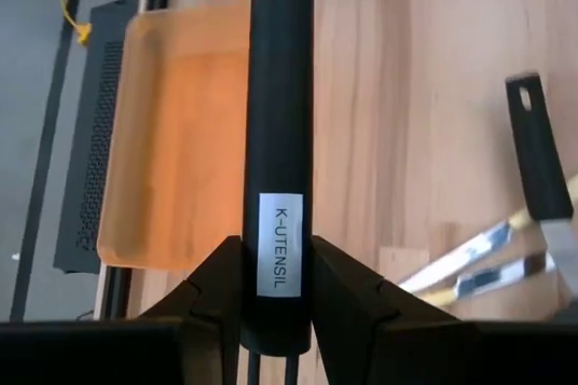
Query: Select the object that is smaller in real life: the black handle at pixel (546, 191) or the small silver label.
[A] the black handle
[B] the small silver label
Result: B
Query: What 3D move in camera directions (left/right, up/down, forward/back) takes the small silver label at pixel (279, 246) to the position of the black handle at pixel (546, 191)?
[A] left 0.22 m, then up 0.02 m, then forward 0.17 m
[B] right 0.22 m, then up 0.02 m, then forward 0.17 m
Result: B
